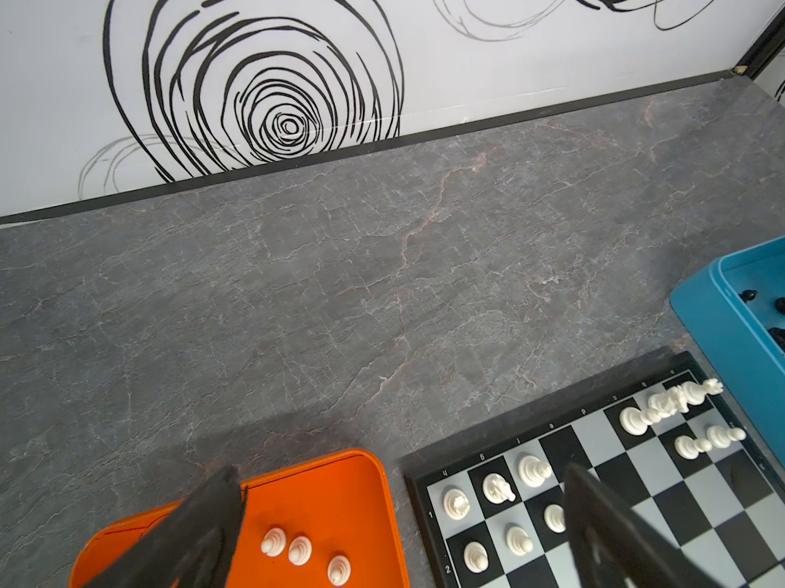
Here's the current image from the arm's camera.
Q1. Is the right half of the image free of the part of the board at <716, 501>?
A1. no

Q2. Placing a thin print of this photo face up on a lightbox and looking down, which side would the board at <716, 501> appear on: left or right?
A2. right

